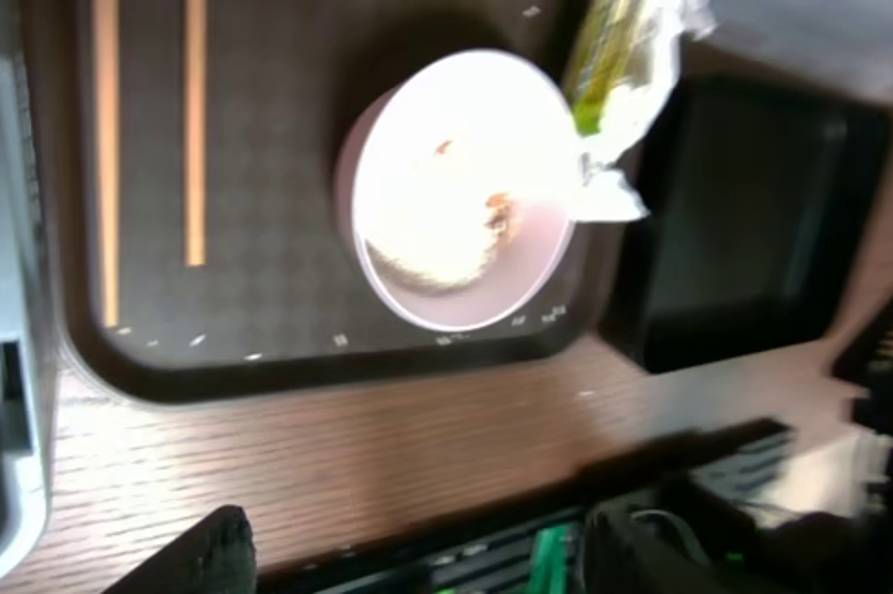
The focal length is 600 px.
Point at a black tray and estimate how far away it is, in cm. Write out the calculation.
Location: (732, 202)
Edges: (716, 360), (781, 87)
Size in the image = sqrt((781 - 716)^2 + (360 - 87)^2) = 281 px
Actual size ≈ 20.0 cm
Depth = focal length * actual size / size in the image = 600 * 20.0 / 281 = 42.7 cm
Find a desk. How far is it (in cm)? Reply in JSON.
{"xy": [371, 440], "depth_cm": 33.4}
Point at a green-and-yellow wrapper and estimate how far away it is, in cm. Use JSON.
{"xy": [618, 74], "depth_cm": 27.7}
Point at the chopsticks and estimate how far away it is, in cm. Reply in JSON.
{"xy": [107, 165], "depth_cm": 21.9}
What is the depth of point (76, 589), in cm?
27.1
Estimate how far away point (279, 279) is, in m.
0.27
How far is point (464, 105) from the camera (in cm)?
26.7
